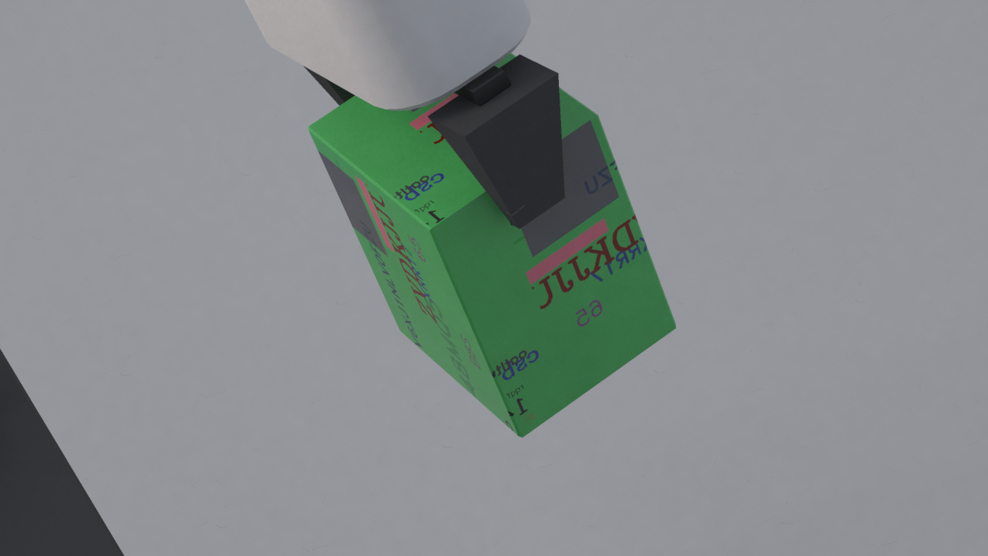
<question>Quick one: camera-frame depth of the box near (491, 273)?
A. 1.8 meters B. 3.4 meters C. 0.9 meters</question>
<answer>C.</answer>
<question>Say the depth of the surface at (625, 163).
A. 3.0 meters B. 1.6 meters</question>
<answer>A.</answer>
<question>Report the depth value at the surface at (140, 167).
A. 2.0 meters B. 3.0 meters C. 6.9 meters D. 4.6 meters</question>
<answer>B.</answer>
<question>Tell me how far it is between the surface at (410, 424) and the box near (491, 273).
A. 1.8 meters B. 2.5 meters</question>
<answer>A.</answer>
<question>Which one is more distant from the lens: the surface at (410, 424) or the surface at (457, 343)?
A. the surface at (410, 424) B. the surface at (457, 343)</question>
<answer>A.</answer>
